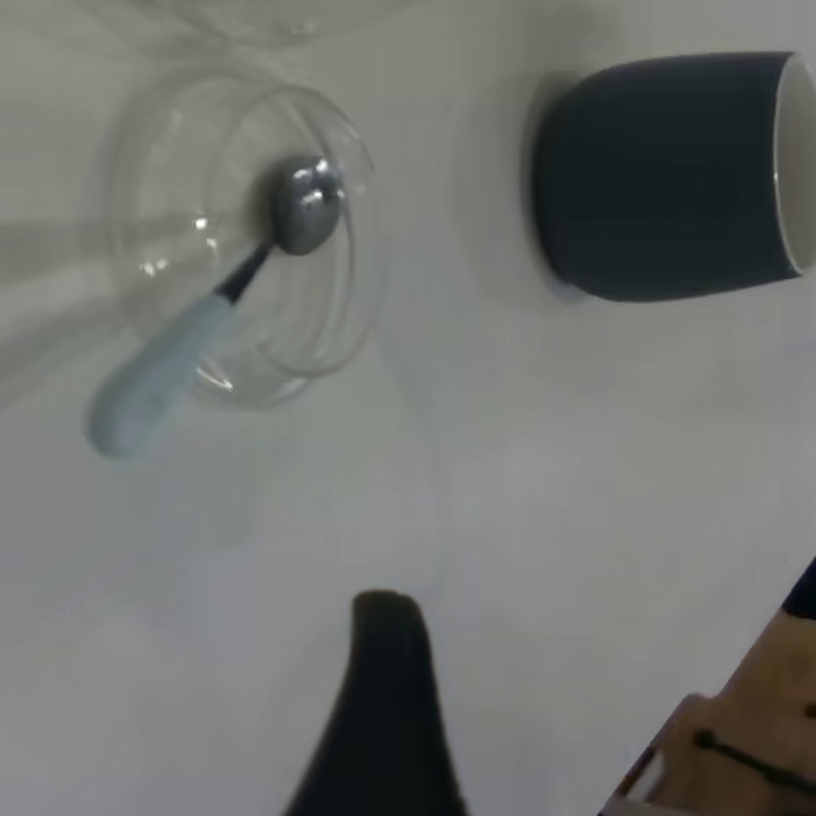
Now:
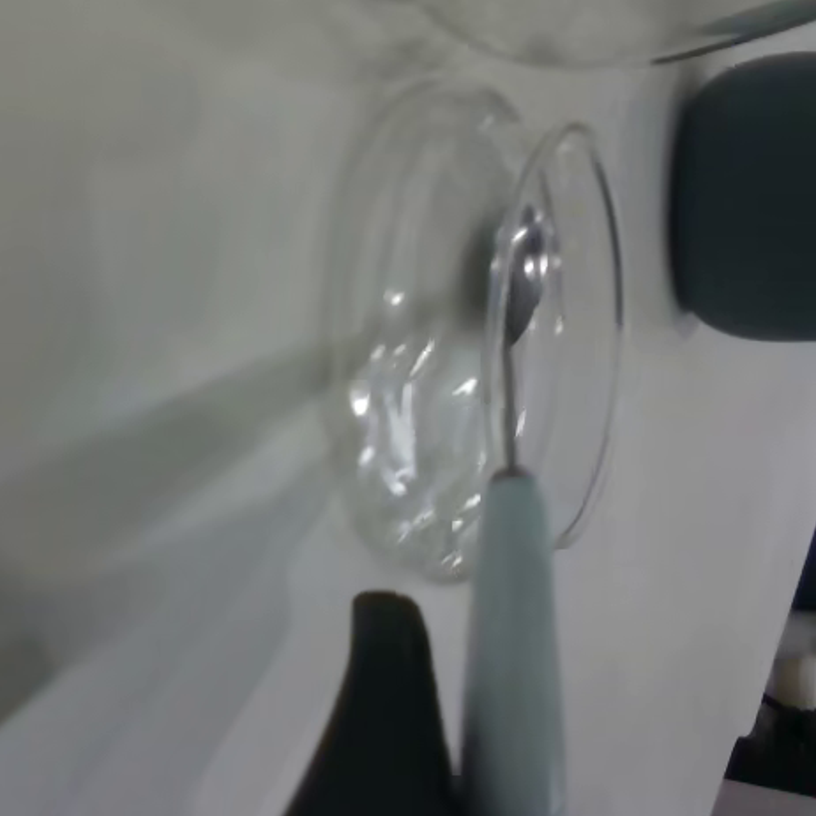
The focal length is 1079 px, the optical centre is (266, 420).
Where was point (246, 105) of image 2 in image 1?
[30, 64]
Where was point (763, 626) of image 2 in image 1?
[737, 600]
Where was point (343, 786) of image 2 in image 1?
on the gripper
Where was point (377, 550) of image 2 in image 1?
[167, 385]
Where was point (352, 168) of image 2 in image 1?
[133, 115]
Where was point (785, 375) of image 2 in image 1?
[753, 367]
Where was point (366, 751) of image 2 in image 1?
on the gripper
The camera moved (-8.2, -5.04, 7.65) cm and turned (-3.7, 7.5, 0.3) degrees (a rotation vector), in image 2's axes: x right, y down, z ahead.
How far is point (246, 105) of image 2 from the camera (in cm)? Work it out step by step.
In image 1: (30, 64)
Lens distortion: small
Corrected for the turn = (30, 64) rotated by (3.7, -7.5, -0.3) degrees = (-133, -29)
Shift in x = -133 − 246 = -379 px
Pixels from centre = -133 − 266 = -399 px
Depth = (focal length × move right − pixels from centre × move ahead) ÷ shift = (1079 × (-8.2) − (-399) × 7.65) ÷ (-379) = (-8847.8 − (-3052.35)) ÷ (-379) = -5795.45 ÷ (-379) = 15.3 cm
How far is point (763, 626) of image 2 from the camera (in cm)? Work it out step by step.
In image 1: (737, 600)
Lens distortion: small
Corrected for the turn = (737, 600) rotated by (3.7, -7.5, -0.3) degrees = (575, 520)
Shift in x = 575 − 763 = -188 px
Pixels from centre = 575 − 266 = 309 px
Depth = (focal length × move right − pixels from centre × move ahead) ÷ shift = (1079 × (-8.2) − 309 × 7.65) ÷ (-188) = (-8847.8 − 2363.85) ÷ (-188) = -11211.65 ÷ (-188) = 59.6 cm
